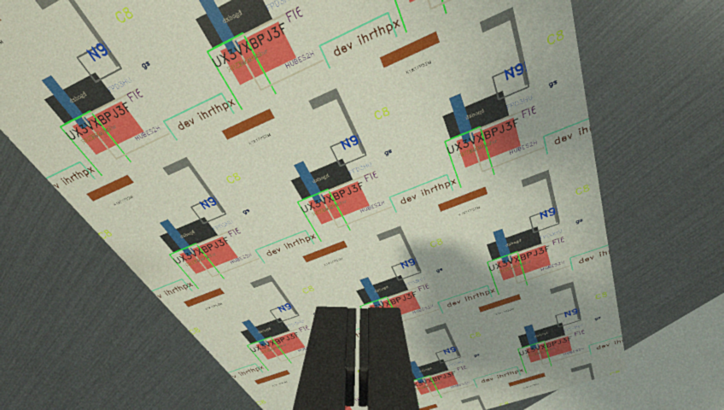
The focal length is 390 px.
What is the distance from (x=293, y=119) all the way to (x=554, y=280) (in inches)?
5.83

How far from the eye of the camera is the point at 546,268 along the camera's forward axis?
19.1 centimetres

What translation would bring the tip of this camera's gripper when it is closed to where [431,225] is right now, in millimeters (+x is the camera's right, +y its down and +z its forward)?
(33, -25, 65)

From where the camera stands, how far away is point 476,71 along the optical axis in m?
0.144

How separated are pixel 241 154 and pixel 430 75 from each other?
8.0 centimetres

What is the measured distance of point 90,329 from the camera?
203 mm

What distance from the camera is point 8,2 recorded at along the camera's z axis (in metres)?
0.130

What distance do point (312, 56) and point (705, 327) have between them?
0.251 m

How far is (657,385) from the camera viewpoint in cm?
24.0

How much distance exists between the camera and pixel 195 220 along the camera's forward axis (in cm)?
17.3

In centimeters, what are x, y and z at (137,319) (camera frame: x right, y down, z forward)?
(-11.5, 5.9, 20.1)

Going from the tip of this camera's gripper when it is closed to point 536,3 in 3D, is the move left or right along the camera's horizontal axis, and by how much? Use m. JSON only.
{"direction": "right", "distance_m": 0.061}

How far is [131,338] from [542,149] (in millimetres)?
222

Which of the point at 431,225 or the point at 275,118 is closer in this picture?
the point at 275,118

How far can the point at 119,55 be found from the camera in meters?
0.138

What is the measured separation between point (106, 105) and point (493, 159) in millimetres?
152

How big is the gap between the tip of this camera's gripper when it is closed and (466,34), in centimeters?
10.5

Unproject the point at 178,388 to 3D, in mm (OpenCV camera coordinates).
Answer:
(-107, 107, 228)

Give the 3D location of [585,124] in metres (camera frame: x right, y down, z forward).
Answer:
(0.089, -0.032, 0.155)

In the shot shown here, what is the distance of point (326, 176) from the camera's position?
16.4 cm

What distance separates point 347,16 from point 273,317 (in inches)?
5.74

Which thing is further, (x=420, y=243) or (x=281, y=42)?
(x=420, y=243)

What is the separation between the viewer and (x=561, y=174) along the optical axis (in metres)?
0.166

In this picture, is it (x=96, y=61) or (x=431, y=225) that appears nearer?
(x=96, y=61)
